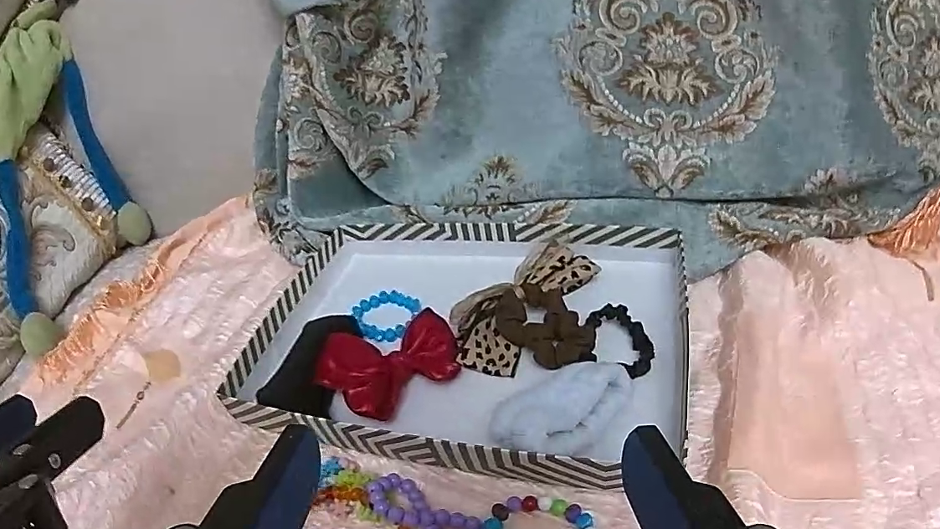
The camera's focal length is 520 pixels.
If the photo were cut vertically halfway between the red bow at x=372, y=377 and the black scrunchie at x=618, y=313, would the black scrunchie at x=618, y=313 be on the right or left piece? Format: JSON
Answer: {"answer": "right"}
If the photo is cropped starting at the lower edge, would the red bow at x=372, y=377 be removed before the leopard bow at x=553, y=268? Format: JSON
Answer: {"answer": "yes"}
